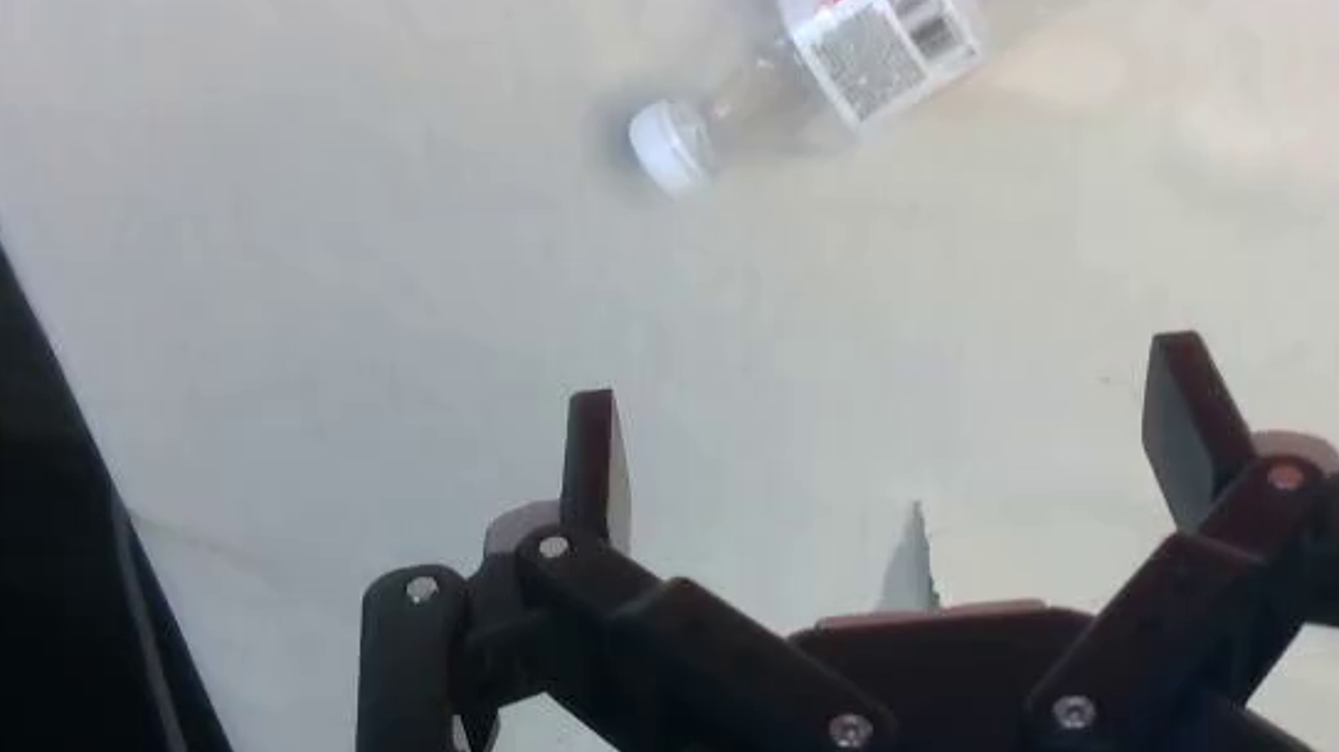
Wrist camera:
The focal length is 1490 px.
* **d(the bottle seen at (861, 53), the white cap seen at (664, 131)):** 79 mm
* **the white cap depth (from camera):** 526 mm
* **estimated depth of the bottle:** 482 mm
